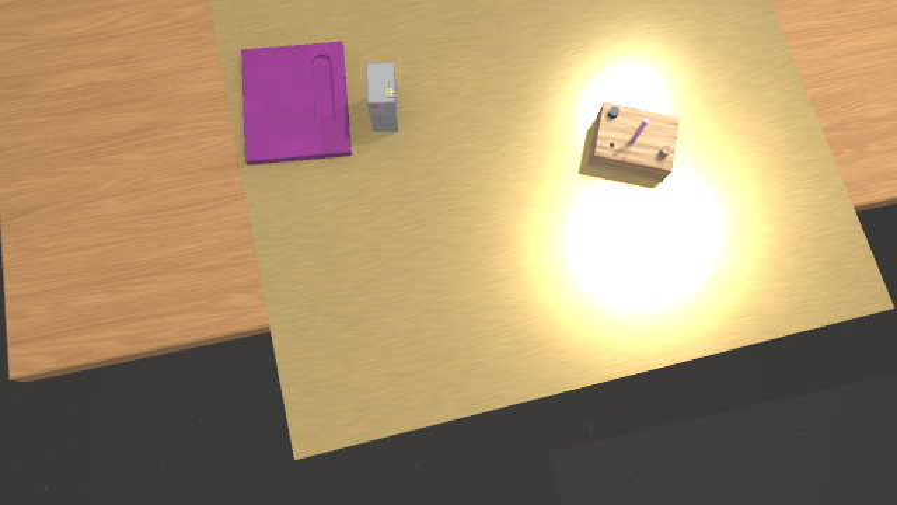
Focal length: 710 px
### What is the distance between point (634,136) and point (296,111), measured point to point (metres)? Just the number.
0.298

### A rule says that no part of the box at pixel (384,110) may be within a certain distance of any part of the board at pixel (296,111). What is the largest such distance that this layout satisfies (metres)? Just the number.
0.021

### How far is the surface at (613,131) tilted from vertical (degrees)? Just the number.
90

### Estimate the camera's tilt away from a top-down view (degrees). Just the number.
15

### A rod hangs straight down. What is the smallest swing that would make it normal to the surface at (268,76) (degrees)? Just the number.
0

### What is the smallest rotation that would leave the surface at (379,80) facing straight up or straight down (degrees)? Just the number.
0

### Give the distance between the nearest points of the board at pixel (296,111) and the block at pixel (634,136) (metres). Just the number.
0.213

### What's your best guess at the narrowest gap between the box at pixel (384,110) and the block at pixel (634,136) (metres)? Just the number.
0.174

